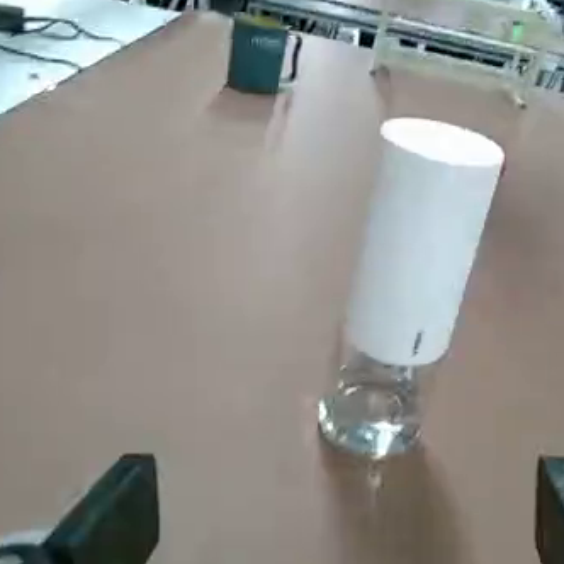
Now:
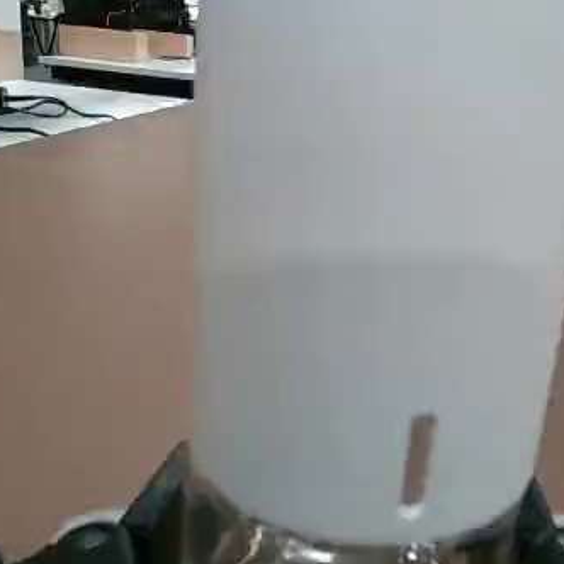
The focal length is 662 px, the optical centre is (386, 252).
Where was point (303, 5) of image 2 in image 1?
[395, 233]
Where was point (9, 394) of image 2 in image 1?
[186, 301]
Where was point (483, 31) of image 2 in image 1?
[439, 242]
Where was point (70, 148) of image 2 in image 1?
[105, 83]
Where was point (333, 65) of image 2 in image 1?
[401, 248]
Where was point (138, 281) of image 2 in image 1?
[217, 226]
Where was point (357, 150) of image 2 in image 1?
[404, 267]
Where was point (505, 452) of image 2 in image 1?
[434, 342]
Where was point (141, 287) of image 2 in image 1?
[222, 232]
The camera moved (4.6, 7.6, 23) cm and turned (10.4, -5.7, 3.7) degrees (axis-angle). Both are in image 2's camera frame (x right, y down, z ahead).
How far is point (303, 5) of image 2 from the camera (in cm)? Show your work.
In image 1: (395, 233)
Lens distortion: small
Without the rotation = (395, 233) rotated by (-10.4, 5.7, -3.7) degrees = (464, 352)
Parallax in y = 352 - 5 = 347 px
Pixels from centre = 352 - 252 = 100 px
Depth = (focal length * move down - pixels from centre * move ahead) / parallax = (662 * 7.6 - 100 * 23) / 347 = (5031.2 - 2300) / 347 = 2731.2 / 347 = 7.9 cm
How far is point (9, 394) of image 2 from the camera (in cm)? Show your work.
In image 1: (186, 301)
Lens distortion: small
Without the rotation = (186, 301) rotated by (-10.4, 5.7, -3.7) degrees = (258, 433)
Parallax in x = 258 - 9 = 249 px
Pixels from centre = 258 - 386 = -128 px
Depth = (focal length * move right - pixels from centre * move ahead) / parallax = (662 * 4.6 - (-128) * 23) / 249 = (3045.2 - (-2944)) / 249 = 5989.2 / 249 = 24.1 cm
